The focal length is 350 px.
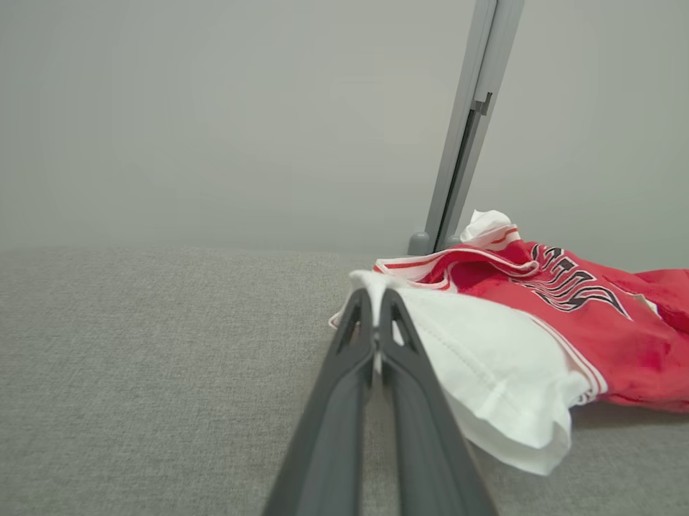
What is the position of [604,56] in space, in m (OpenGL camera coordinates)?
(0.414, 0.324, -0.516)

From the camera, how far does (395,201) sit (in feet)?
2.120

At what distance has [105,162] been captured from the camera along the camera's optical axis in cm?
60.5

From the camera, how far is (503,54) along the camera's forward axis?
52.2 centimetres

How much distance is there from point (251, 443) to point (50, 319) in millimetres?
176

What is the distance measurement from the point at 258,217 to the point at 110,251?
0.334m

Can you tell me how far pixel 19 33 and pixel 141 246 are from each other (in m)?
0.422

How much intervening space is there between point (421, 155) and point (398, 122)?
0.068m

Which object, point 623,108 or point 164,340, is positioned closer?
point 164,340

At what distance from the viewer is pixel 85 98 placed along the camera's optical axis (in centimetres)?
55.5

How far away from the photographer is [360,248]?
0.692 meters

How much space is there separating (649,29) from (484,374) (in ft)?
2.263

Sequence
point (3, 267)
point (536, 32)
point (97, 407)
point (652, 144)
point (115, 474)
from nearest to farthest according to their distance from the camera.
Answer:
point (115, 474) → point (97, 407) → point (3, 267) → point (536, 32) → point (652, 144)

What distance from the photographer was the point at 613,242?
0.690m

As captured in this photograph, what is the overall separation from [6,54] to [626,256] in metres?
1.153

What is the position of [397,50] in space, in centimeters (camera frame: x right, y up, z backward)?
(8.0, 30.8, -52.2)

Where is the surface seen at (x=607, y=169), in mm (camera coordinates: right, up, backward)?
(495, 169, -609)

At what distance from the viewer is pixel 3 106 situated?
55.7 centimetres

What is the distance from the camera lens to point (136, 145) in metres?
0.592

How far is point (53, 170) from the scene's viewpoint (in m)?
0.610

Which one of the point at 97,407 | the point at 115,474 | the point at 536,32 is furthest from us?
the point at 536,32

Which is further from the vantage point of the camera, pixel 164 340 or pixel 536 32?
pixel 536 32
